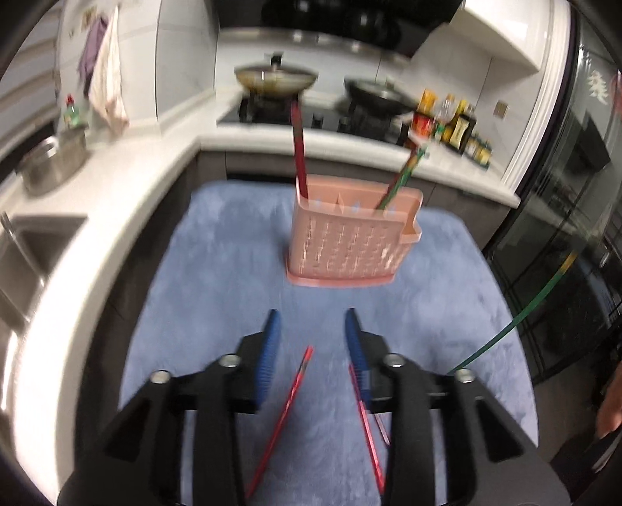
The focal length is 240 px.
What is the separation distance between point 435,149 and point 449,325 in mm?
837

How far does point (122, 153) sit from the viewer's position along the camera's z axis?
461 mm

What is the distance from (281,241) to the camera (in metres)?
0.418

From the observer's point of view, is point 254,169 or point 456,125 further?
point 456,125

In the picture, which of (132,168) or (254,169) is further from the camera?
(254,169)

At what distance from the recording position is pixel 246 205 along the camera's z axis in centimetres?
46.8

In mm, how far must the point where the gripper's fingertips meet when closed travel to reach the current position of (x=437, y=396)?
82

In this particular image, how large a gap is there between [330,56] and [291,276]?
1077 mm

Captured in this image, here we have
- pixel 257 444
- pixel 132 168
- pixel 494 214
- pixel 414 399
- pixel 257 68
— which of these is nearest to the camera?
pixel 414 399

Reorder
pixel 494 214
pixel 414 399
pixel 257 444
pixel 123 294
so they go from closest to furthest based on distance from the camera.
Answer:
pixel 414 399 → pixel 257 444 → pixel 123 294 → pixel 494 214

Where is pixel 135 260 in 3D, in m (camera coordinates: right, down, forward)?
(-0.325, 0.015, 0.355)

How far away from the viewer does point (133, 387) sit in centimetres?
20.5

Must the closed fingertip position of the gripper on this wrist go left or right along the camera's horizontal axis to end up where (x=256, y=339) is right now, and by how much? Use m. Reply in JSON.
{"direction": "left", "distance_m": 0.022}

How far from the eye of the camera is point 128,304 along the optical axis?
0.334m

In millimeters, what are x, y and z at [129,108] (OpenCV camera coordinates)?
(-545, -432, 458)

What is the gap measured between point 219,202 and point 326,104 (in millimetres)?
860

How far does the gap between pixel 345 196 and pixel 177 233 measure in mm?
303

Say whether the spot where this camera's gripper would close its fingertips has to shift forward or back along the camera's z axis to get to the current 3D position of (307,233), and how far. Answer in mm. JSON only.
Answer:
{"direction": "forward", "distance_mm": 161}

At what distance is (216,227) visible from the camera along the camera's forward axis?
41.3 cm

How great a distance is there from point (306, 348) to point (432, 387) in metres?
0.251

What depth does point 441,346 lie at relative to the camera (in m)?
0.322

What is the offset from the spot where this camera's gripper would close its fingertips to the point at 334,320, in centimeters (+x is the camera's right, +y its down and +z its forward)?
(3.3, 6.2, 20.1)

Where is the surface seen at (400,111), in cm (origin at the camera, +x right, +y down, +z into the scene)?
(33.1, -52.6, 73.8)

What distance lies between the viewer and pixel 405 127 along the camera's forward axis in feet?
2.645

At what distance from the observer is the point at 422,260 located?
44.6cm

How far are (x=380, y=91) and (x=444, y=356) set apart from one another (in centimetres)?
86.8
